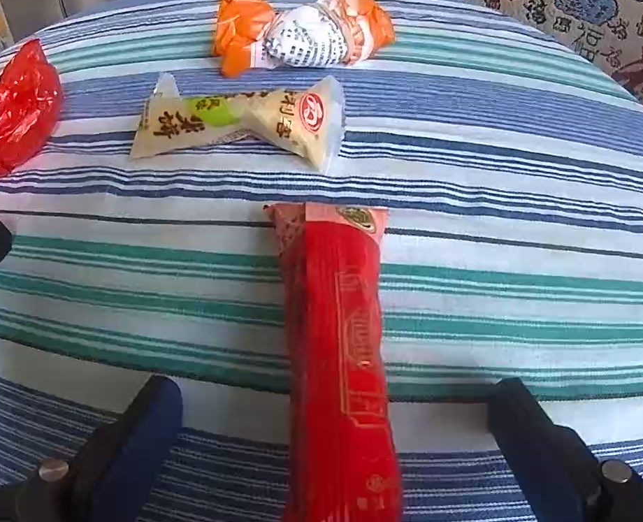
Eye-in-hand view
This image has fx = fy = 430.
The surface at [328, 28] or the striped worktop at pixel [585, 282]: which one is farther away from the camera? Answer: It would be the surface at [328, 28].
Please report the distance between the lens and the surface at [101, 339]. Give it in cm. Answer: Looks like 13.1 centimetres.
Please identify which of the surface at [242, 52] and the surface at [339, 484] is nearest the camera. Answer: the surface at [339, 484]
which one is more distant the surface at [312, 62] or the surface at [210, 150] Answer: It's the surface at [312, 62].
Distance from camera to the surface at [112, 375]: does it exceed 5 centimetres? Write 1 for yes and 0 for no. Answer: 1
